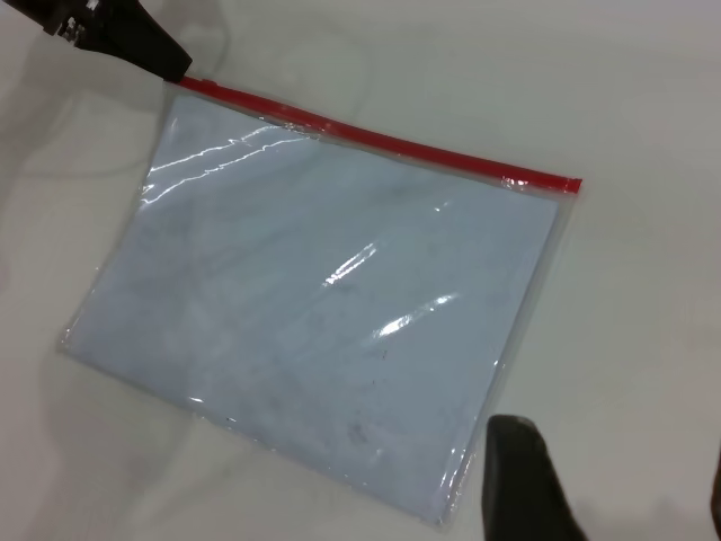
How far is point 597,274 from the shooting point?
426 millimetres

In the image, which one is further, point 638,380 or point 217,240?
point 217,240

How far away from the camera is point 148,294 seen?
508 mm

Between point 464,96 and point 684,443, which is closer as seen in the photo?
point 684,443

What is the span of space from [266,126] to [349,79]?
0.073 metres

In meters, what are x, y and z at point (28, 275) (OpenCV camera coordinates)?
(-0.256, -0.001, 0.545)

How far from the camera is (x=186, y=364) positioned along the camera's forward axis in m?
0.480

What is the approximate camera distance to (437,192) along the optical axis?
472 millimetres

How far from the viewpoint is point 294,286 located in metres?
0.476

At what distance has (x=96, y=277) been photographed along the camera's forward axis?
1.729ft

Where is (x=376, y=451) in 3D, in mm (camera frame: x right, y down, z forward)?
(14, 109, 426)

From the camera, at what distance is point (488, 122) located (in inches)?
18.89

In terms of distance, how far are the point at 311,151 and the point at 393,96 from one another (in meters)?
0.073

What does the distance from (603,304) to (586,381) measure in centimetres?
4.9

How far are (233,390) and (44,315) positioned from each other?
17.6cm

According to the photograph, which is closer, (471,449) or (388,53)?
(471,449)

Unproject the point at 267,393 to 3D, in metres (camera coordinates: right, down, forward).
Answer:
(-0.058, 0.078, 0.456)

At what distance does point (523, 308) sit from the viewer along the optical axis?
43.1 cm

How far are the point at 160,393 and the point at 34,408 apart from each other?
0.335ft

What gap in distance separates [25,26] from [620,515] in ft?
2.057

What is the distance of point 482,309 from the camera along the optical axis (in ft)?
1.432
